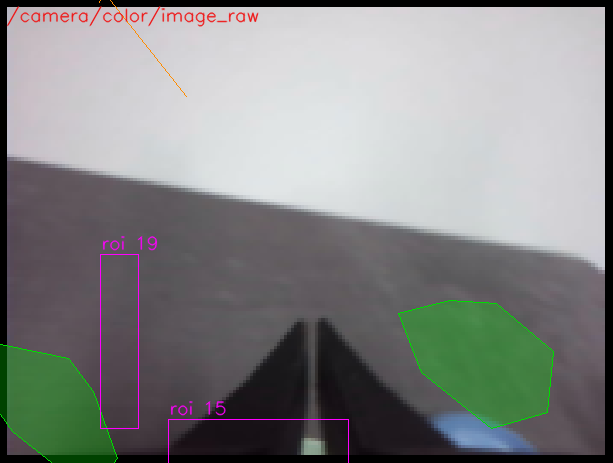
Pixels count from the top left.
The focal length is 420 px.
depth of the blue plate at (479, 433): 0.50 m
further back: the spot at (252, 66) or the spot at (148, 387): the spot at (252, 66)
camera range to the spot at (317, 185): 0.81 m
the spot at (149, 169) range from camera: 0.71 m
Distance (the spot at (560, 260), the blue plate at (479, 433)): 0.73 m
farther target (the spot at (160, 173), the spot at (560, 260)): the spot at (560, 260)
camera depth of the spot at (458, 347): 0.65 m
